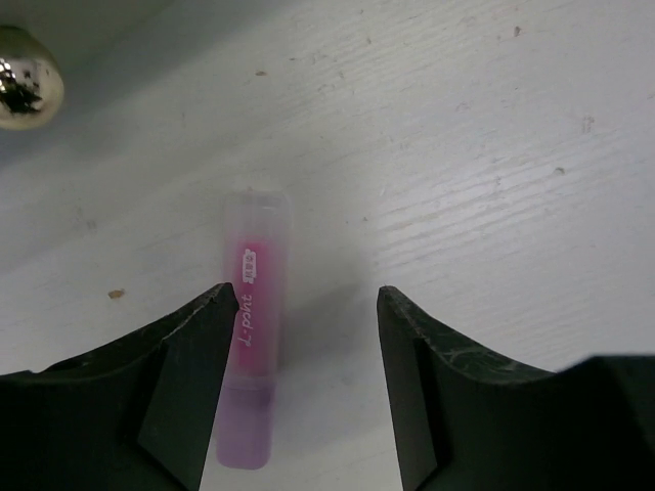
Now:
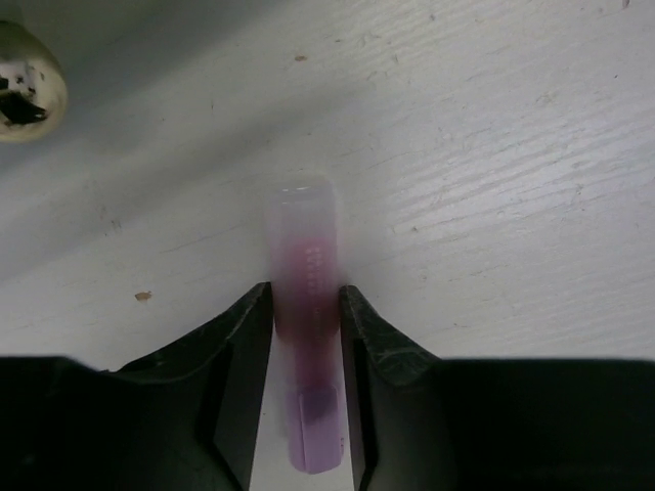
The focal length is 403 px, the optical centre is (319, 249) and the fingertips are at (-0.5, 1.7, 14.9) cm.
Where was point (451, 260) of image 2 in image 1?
[398, 246]
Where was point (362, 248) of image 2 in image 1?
[318, 238]
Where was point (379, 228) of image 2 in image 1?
[331, 220]
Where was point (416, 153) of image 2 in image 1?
[362, 153]
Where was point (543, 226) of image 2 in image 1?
[473, 213]
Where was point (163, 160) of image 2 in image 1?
[137, 163]
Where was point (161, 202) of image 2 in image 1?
[134, 203]
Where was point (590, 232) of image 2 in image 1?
[511, 217]
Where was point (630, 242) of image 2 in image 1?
[543, 225]
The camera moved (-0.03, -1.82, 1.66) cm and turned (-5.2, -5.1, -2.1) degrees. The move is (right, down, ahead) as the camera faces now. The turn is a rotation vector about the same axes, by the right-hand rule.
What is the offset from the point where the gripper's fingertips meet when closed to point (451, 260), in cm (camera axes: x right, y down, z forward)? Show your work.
In image 1: (398, 246)
Lens distortion: small
Corrected for the turn = (398, 246) rotated by (5.2, 5.1, 2.1) degrees = (437, 212)
Disparity in y = 212 - 260 = -48 px
Pixels from centre = 212 - 249 = -37 px
Depth = (focal length · move down - pixels from centre · move ahead) / disparity = (403 · (-1.82) - (-37) · 1.66) / (-48) = (-733.46 - (-61.42)) / (-48) = -672.04 / (-48) = 14.0 cm
Right of the camera = (x - centre x) · depth / focal length = (451 - 319) · 14.0 / 403 = 4.6 cm
Down from the camera = (y - centre y) · depth / focal length = (260 - 249) · 14.0 / 403 = 0.4 cm
From the fingertips = (right, down, depth) - fingertips = (4.6, 0.4, 14.0) - (-0.5, 1.7, 14.9) = (5.1, -1.3, -0.9) cm
Between the fingers? no
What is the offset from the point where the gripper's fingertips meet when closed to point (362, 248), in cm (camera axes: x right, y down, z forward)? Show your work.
In image 1: (318, 238)
Lens distortion: small
Corrected for the turn = (318, 238) rotated by (5.2, 5.1, 2.1) degrees = (355, 202)
Disparity in y = 202 - 248 = -46 px
Pixels from centre = 202 - 249 = -47 px
Depth = (focal length · move down - pixels from centre · move ahead) / disparity = (403 · (-1.82) - (-47) · 1.66) / (-46) = (-733.46 - (-78.02)) / (-46) = -655.44 / (-46) = 14.2 cm
Right of the camera = (x - centre x) · depth / focal length = (362 - 319) · 14.2 / 403 = 1.5 cm
Down from the camera = (y - centre y) · depth / focal length = (248 - 249) · 14.2 / 403 = 0.0 cm
From the fingertips = (right, down, depth) - fingertips = (1.5, 0.0, 14.2) - (-0.5, 1.7, 14.9) = (2.0, -1.7, -0.7) cm
Between the fingers? maybe
